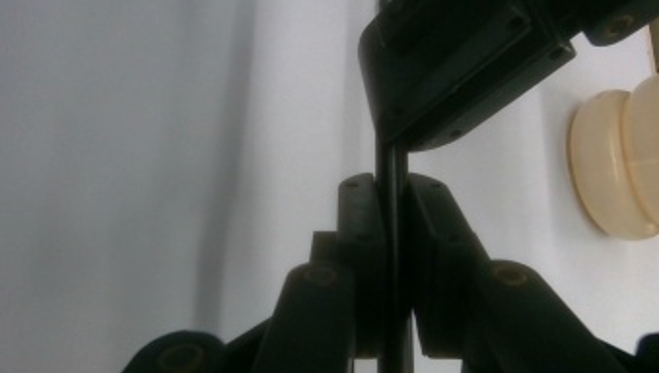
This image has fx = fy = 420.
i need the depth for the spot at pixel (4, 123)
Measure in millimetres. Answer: 102
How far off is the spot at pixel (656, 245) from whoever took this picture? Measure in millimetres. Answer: 355
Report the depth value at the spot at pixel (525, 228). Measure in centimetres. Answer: 23.1
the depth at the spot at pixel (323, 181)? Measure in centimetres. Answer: 15.4
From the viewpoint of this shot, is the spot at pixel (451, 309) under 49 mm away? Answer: nope
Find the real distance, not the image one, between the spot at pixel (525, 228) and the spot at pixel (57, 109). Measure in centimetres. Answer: 22.0
